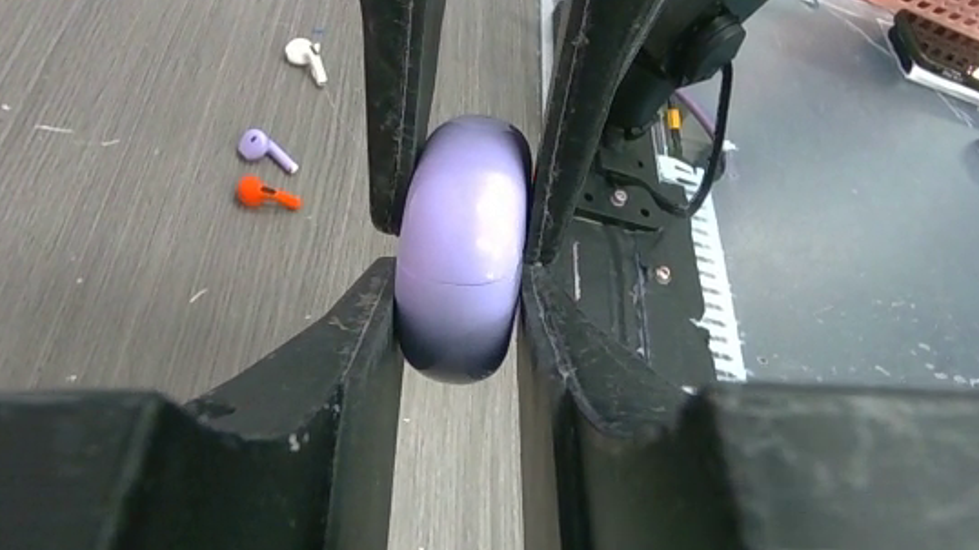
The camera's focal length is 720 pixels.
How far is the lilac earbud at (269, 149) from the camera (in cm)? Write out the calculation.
True size ≈ 2.6 cm
Endpoints: (239, 140), (288, 155)
Apparent size = sqrt((288 - 239)^2 + (155 - 140)^2) = 51 px
Depth = focal length * true size / apparent size = 720 * 2.6 / 51 = 36.7 cm
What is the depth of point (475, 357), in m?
0.117
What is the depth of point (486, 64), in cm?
49.2
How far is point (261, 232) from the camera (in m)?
0.358
